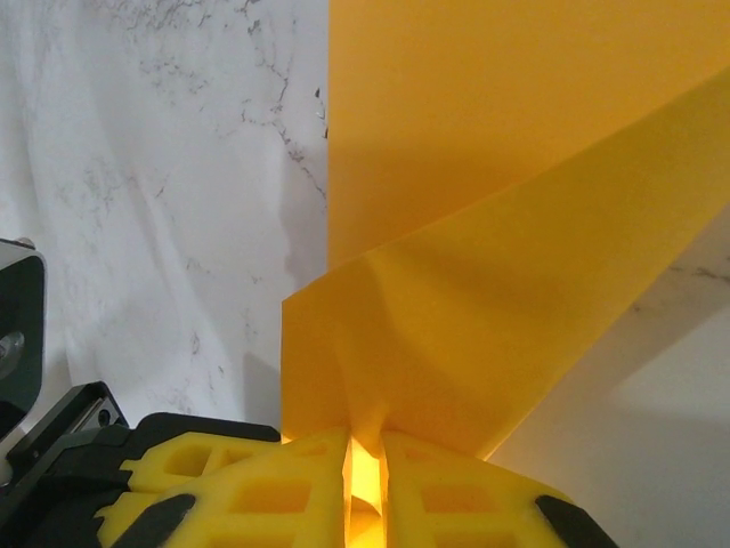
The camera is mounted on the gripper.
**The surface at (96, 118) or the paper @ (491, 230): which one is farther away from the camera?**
Farther: the surface at (96, 118)

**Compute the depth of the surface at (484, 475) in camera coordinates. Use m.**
Maybe 0.070m.

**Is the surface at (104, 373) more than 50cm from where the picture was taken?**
no

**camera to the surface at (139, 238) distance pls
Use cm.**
Looks like 23.9cm.

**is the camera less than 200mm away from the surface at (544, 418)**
yes

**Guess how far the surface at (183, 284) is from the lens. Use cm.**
Roughly 20.1cm from the viewpoint.

